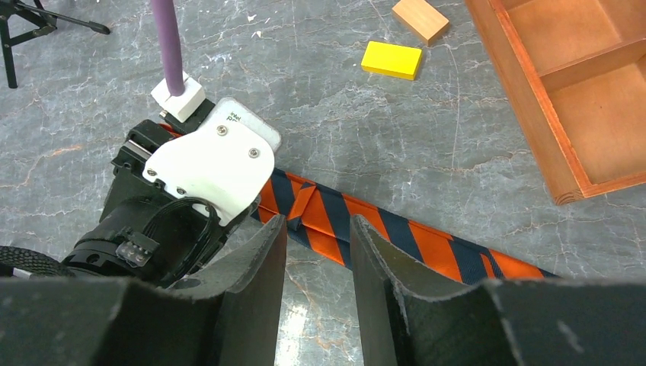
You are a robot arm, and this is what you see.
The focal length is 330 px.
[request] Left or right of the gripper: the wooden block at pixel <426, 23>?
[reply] right
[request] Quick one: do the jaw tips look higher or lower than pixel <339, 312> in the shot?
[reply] Higher
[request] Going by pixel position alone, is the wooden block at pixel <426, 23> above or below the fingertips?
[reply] Above
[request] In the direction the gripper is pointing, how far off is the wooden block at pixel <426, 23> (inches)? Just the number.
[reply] 8.4
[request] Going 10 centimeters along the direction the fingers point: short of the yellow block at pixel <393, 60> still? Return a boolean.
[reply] True
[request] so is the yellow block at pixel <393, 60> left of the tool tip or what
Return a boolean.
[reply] False
